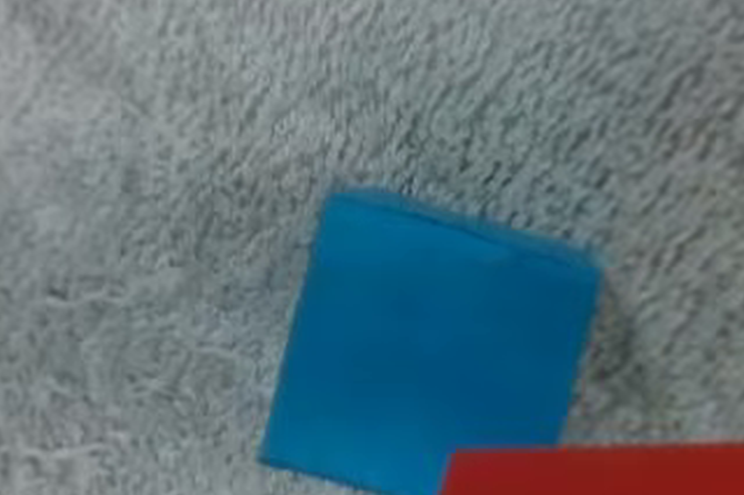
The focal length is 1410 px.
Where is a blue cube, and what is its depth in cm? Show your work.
Location: (440, 321)
Edges: (293, 319), (569, 392)
Apparent span = √((569 − 293)² + (392 − 319)²) = 285 px
Real span ≈ 4.3 cm
Depth = focal length × real span / apparent span = 1410 × 4.3 / 285 = 21.3 cm
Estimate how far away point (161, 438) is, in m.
0.246
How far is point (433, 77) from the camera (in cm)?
23.6
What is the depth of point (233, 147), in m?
0.238
